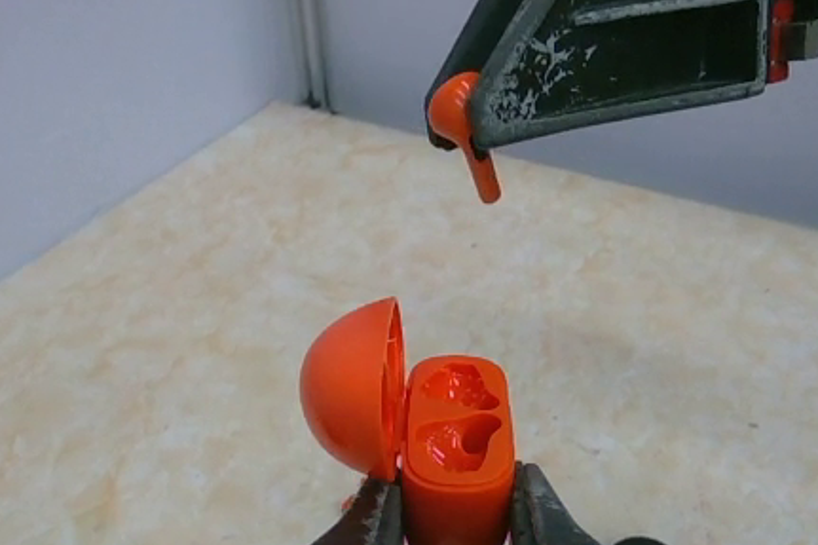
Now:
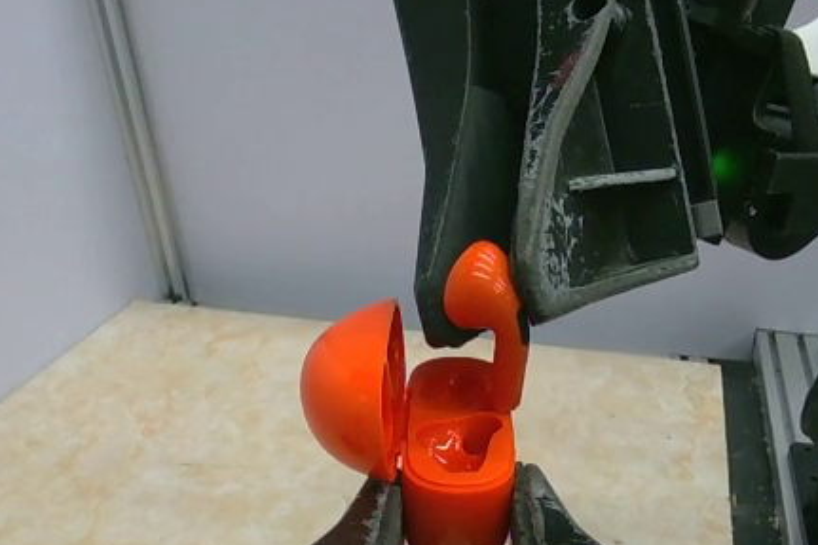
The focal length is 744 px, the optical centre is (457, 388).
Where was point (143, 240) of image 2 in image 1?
[287, 35]
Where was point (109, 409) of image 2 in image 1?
[242, 210]
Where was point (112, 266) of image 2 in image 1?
[255, 61]
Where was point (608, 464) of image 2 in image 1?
[754, 341]
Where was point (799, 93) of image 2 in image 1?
out of view
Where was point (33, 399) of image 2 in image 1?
[170, 191]
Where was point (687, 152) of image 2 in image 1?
moved
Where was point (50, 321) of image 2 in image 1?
[190, 112]
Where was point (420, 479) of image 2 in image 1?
moved
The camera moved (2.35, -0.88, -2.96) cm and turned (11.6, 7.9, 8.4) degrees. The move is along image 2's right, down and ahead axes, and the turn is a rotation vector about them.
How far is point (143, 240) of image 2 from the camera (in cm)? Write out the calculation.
Same point in image 1: (287, 35)
Lens distortion: small
Without the rotation = (287, 35) rotated by (-11.6, -7.9, -8.4) degrees = (152, 228)
Parallax in y = 228 - 240 = -12 px
Pixels from centre = 228 - 388 = -160 px
Depth = (focal length * move down - pixels from centre * move ahead) / parallax = (744 * (-0.88) - (-160) * (-2.96)) / (-12) = (-654.72 - 473.6) / (-12) = -1128.32 / (-12) = 94.0 cm
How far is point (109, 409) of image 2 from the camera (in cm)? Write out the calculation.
Same point in image 1: (242, 210)
Lens distortion: small
Without the rotation = (242, 210) rotated by (-11.6, -7.9, -8.4) degrees = (118, 400)
Parallax in x = 118 - 109 = 9 px, too small to triangulate
Depth by eye: about 72.7 cm
